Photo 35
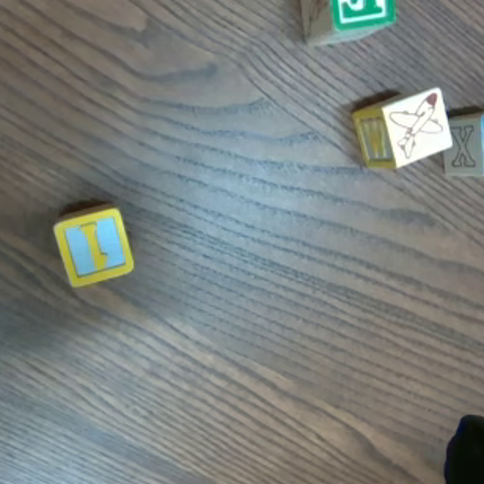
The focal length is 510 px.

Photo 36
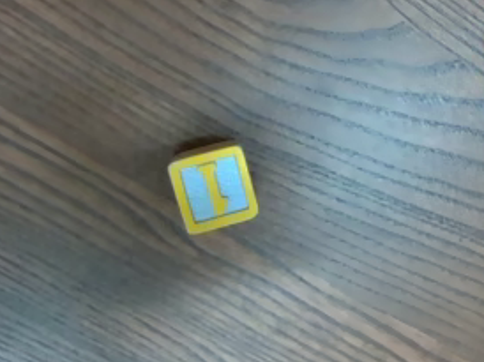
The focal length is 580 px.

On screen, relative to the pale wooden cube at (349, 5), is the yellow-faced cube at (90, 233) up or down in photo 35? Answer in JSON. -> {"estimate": "down"}
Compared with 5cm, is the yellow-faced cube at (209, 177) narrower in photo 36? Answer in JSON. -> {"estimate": true}
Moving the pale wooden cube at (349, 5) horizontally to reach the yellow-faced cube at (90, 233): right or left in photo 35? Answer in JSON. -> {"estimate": "left"}
